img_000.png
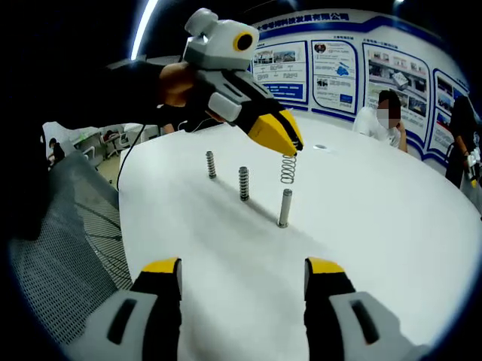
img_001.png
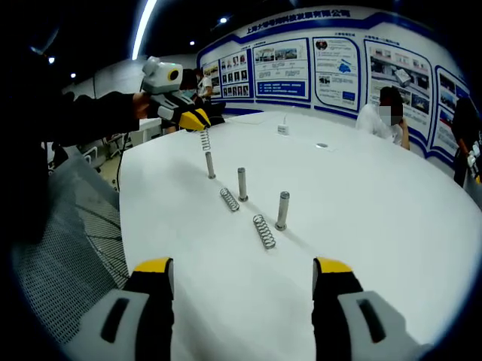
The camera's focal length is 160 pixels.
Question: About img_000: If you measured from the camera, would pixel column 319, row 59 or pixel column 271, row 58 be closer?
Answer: pixel column 319, row 59

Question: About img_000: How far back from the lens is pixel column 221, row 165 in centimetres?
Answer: 38.5 centimeters

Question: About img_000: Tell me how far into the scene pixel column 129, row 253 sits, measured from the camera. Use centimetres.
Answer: 16.7 centimeters

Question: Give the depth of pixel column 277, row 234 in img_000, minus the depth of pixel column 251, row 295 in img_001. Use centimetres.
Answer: 6.8 centimeters

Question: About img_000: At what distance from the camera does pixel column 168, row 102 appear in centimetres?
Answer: 18.3 centimeters

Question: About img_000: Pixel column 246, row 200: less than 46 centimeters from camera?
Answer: yes

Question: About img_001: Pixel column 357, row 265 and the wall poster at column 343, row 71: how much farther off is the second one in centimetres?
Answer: 117.8 centimeters

